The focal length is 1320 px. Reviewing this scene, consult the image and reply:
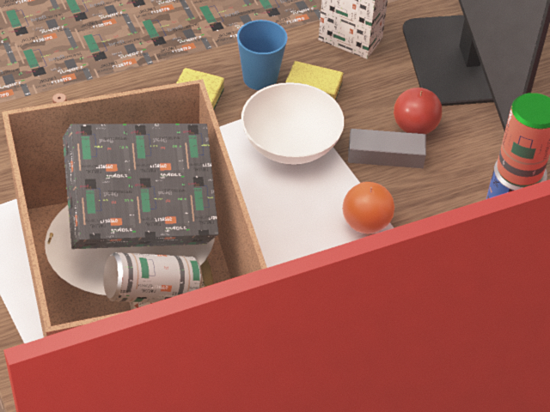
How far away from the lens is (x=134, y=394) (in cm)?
148.6

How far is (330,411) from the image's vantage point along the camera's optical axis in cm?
170.7

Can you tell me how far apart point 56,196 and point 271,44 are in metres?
0.47

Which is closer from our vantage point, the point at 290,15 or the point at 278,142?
the point at 278,142

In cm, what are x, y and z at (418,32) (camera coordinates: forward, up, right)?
(238.3, 31.4, 25.8)

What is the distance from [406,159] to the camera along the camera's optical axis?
2.17 metres

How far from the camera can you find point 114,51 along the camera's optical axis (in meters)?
3.25

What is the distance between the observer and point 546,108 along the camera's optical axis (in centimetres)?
175.2

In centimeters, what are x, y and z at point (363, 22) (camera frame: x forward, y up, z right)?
(229.0, 31.8, 15.3)

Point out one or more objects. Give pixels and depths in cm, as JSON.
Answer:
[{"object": "cup", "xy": [261, 52], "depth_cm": 229.8}, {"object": "bowl", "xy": [292, 123], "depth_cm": 222.7}]

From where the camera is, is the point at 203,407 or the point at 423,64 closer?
the point at 203,407

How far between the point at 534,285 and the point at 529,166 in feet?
0.63

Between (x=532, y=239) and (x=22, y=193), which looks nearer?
(x=532, y=239)

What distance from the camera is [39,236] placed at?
6.727 feet

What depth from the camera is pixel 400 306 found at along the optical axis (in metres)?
1.58

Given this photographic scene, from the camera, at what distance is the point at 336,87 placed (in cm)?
225.8

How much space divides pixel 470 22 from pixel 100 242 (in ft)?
2.60

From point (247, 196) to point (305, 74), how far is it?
277 millimetres
